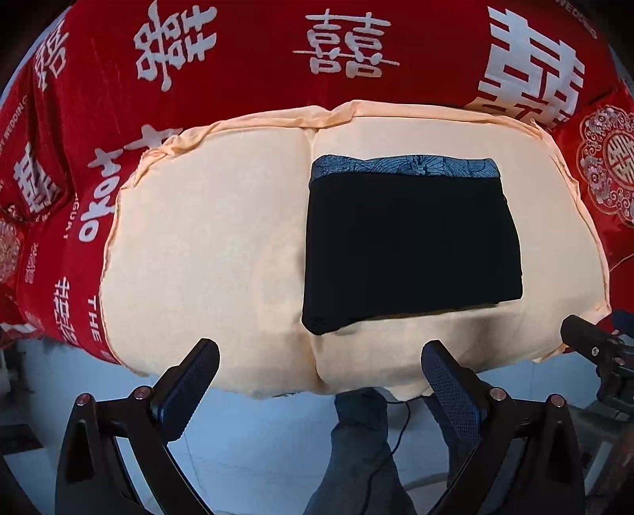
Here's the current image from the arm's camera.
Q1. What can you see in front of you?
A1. A folded black garment with a blue patterned band lies on a pale peach padded surface, with red bedding printed with white characters behind it and dark gripper parts in the foreground.

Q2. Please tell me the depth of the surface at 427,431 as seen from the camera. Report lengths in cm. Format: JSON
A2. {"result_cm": 69.6}

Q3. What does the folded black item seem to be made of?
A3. Fabric

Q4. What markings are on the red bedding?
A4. It is printed with white Chinese-style characters and some lettering.

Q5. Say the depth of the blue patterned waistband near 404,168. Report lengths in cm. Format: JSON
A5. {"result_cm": 26.9}

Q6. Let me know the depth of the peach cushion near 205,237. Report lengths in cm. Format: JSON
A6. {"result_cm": 35.9}

